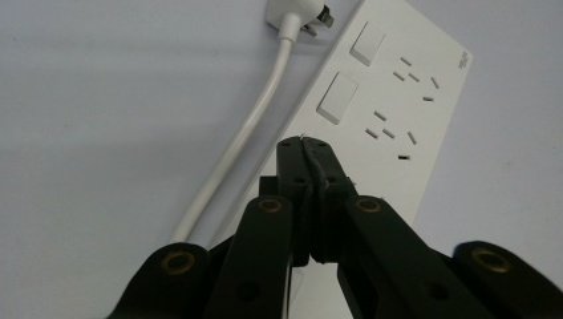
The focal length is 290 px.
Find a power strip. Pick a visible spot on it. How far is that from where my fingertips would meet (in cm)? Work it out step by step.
Where the fingertips would meet: pixel (306, 178), depth ≈ 11.4 cm
Power strip: pixel (377, 103), depth ≈ 16.4 cm
Forward = object depth - fingertip depth = 16.4 - 11.4 = 5.0 cm
Right of the fingertips ≈ 4.5 cm
Down from the fingertips ≈ -4.0 cm
Distance = √(forward² + right² + down²) = √(5.0² + 4.5² + (-4.0)²) = 7.8 cm
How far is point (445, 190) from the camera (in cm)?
19.3
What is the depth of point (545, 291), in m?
0.052
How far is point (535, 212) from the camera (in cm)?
21.2
